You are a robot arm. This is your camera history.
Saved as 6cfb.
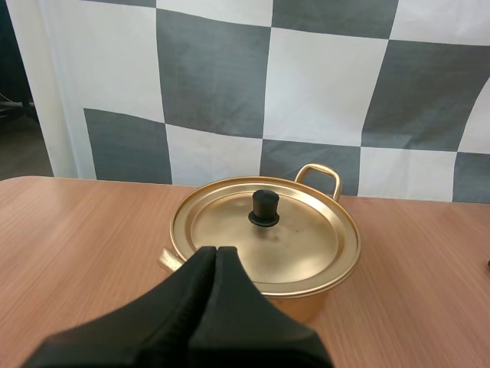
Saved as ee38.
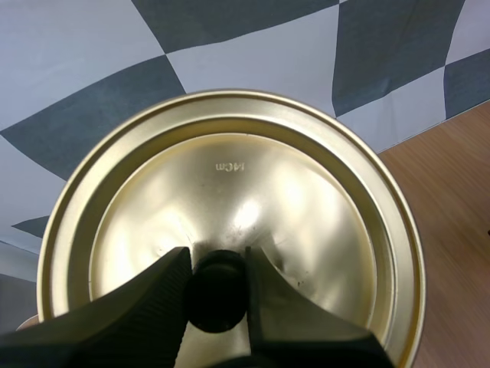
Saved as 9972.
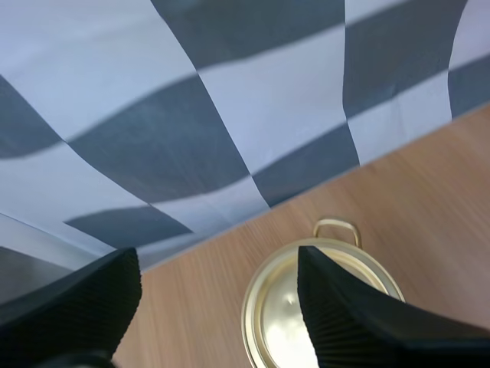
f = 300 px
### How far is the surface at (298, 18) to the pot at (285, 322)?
0.309 meters or so.

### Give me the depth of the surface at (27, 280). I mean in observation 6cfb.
About 0.284 meters.

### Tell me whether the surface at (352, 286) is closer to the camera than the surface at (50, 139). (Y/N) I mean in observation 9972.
Y

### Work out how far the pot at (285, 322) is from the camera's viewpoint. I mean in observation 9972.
I'd estimate 0.321 meters.

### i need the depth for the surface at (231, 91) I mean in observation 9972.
0.337 meters or so.

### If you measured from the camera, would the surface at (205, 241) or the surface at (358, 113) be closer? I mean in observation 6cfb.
The surface at (205, 241), by the look of it.

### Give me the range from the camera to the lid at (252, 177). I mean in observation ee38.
0.144 meters or so.

